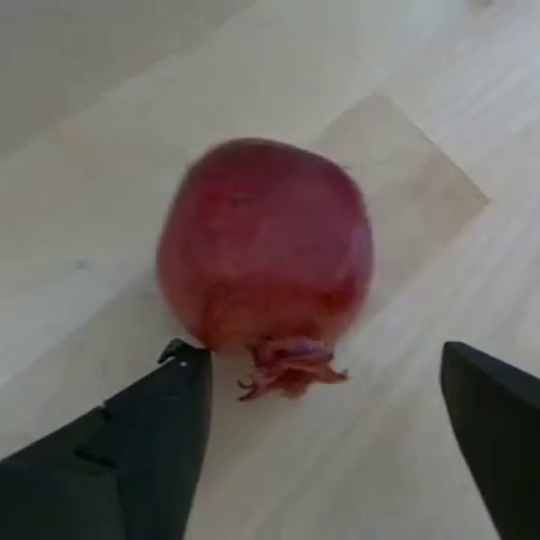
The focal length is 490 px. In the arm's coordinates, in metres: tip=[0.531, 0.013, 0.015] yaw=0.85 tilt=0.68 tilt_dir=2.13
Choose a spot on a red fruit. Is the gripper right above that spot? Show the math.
Red fruit: pixel (264, 243)
Spot straight below the gripper: (324, 359)
Error right in the image ≈ -0.017 m
Error up in the image ≈ 0.020 m
Image right, in the arm's axes = (cos(yaw), sin(yaw)) = (cos(0.85), sin(0.85)) = (0.660, 0.751)
Image up, in the arm's axes = (-sin(yaw), cos(yaw)) = (-0.751, 0.660)
Move = error right × image right + error up × image up = -0.017 × (0.660, 0.751) + 0.020 × (-0.751, 0.660) = (-0.026, 0.000) m
New position = tip + move = (0.531, 0.013) + (-0.026, 0.000) = (0.505, 0.013) m
Length of the move = √((-0.026)² + 0.000²) = 0.026 m
Lined up (within 0.02 m)? 0.026 ≥ 0.02, so no
